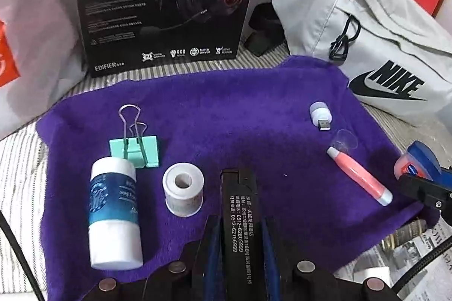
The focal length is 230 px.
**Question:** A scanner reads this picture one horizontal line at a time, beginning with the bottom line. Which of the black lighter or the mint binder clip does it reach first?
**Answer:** the black lighter

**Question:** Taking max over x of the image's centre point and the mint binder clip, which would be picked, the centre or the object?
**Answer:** the centre

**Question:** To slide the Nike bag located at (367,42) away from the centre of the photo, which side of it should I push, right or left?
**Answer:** left

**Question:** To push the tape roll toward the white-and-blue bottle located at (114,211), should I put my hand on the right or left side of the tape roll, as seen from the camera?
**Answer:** right

